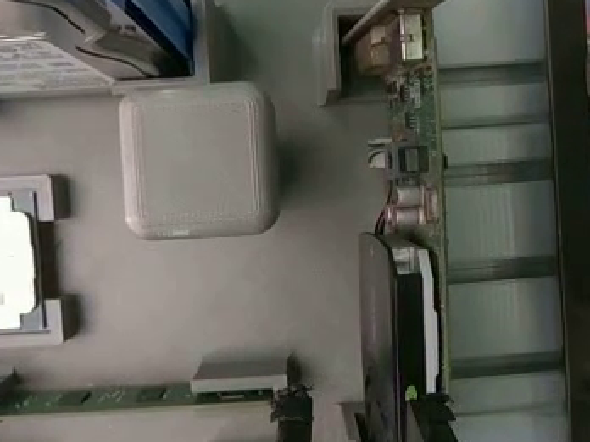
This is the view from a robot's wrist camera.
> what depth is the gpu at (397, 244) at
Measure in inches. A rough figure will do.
8in.
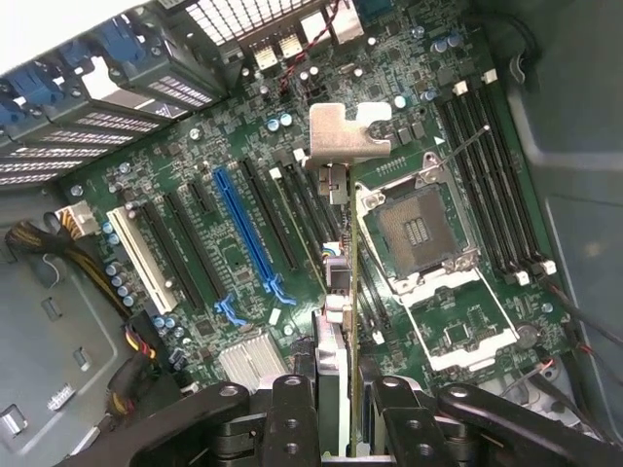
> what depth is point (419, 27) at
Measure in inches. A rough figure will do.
10in.
